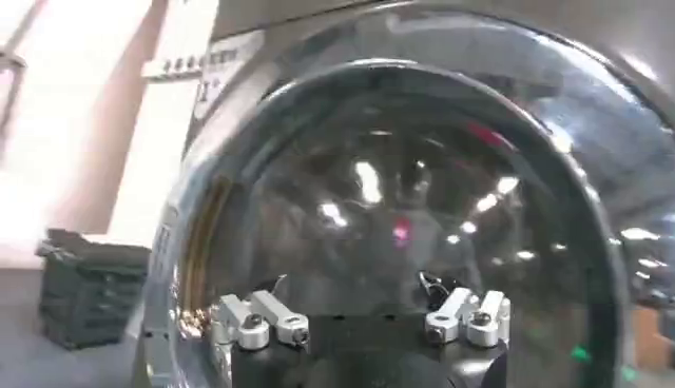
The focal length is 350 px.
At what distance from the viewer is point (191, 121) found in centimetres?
50.2

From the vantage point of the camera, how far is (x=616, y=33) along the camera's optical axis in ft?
0.953

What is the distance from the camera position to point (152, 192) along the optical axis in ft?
5.985

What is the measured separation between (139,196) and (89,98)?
604 millimetres

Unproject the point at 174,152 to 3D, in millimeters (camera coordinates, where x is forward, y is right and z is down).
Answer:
(1803, -872, -245)

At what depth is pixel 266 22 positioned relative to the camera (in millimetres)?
447

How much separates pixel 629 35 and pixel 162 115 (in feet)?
6.797

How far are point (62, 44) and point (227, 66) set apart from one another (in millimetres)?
1262

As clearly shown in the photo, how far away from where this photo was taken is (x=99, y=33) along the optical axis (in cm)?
137.8

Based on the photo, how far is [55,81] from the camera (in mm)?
1302

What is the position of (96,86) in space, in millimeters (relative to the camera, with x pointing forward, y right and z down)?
(1450, -1040, -477)

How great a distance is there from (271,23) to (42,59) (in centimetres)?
131.0

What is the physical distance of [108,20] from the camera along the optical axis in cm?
138.3

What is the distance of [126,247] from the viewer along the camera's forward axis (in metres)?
1.480

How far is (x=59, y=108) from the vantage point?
134.9cm

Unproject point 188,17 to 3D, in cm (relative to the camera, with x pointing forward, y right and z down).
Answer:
(193.5, -86.3, -103.1)
